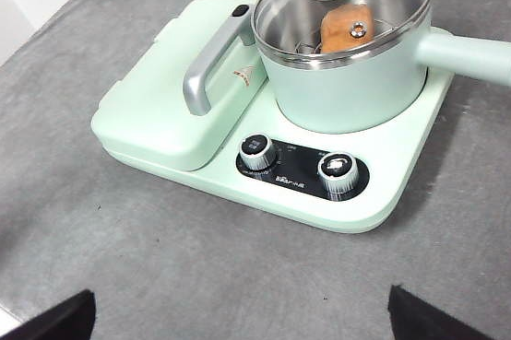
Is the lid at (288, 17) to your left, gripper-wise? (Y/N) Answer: N
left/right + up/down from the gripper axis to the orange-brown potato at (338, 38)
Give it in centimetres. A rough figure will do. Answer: Move 8 cm right and 7 cm up.
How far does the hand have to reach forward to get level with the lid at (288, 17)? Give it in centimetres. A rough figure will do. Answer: Something like 32 cm.
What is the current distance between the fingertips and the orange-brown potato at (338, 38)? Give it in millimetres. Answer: 296 mm in a straight line.
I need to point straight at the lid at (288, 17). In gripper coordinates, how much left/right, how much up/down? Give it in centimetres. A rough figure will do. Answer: Move the gripper 4 cm right and 9 cm up.
